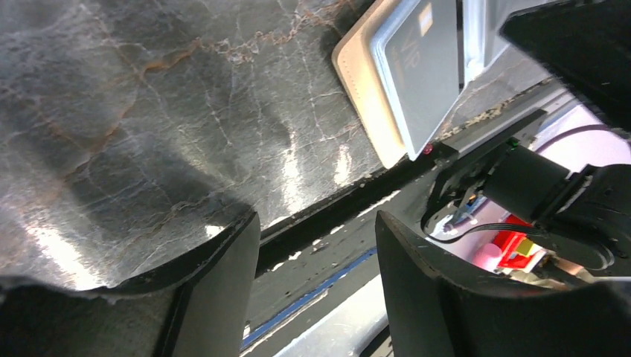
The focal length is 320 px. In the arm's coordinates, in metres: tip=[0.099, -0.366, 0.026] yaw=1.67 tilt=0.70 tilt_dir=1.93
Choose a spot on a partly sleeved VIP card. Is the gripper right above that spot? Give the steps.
Partly sleeved VIP card: pixel (414, 40)
Where the gripper would land: (291, 196)
Offset right in the picture ≈ 0.057 m
Offset up in the picture ≈ 0.068 m
Picture right, in the arm's axes = (cos(yaw), sin(yaw)) = (cos(1.67), sin(1.67)) = (-0.099, 0.995)
Picture up, in the arm's axes = (-sin(yaw), cos(yaw)) = (-0.995, -0.099)
Move = offset right * picture right + offset up * picture up = 0.057 * (-0.099, 0.995) + 0.068 * (-0.995, -0.099) = (-0.073, 0.050) m
Target = tip + move = (0.099, -0.366) + (-0.073, 0.050) = (0.026, -0.316) m
Length of the move = sqrt((-0.073)^2 + 0.050^2) = 0.088 m
Lined up (within 0.02 m)? 0.088 >= 0.02, so no
